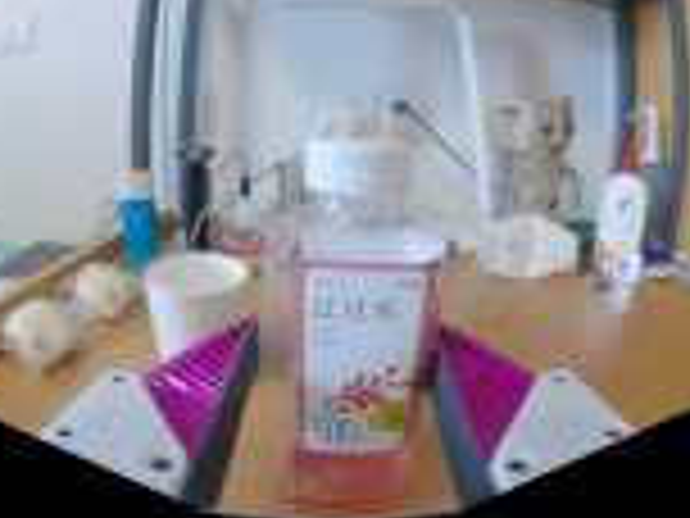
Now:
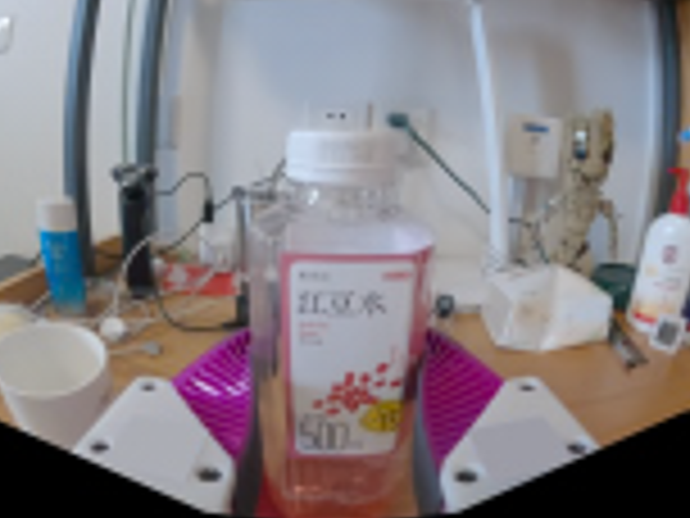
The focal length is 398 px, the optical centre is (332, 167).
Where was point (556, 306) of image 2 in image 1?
[535, 243]
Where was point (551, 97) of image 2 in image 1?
[524, 87]
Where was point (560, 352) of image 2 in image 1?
[542, 278]
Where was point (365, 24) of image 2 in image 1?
[373, 29]
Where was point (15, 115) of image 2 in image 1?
[44, 110]
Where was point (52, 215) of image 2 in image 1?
[133, 186]
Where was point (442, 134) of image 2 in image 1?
[436, 116]
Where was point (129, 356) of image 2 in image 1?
hidden
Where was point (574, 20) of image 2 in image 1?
[542, 23]
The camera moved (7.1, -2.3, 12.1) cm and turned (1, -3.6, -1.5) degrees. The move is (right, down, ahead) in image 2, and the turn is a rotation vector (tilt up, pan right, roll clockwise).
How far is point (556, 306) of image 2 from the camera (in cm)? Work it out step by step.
Match in image 1: (535, 243)
Lens distortion: too large to triangulate
Depth ≈ 34.2 cm
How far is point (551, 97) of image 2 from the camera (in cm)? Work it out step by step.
Match in image 1: (524, 87)
Lens distortion: too large to triangulate
Depth ≈ 52.8 cm
